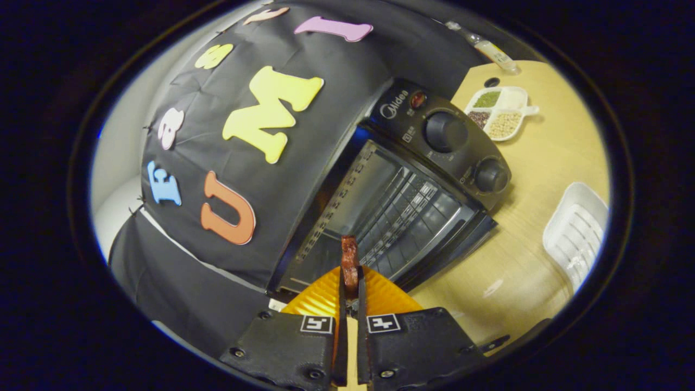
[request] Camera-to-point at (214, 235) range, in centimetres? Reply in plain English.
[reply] 62.5 centimeters or so.
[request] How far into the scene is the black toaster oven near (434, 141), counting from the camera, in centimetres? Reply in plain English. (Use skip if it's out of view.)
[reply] Close to 11.9 centimeters.
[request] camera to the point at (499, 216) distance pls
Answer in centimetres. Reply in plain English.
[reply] 15.9 centimeters, roughly.
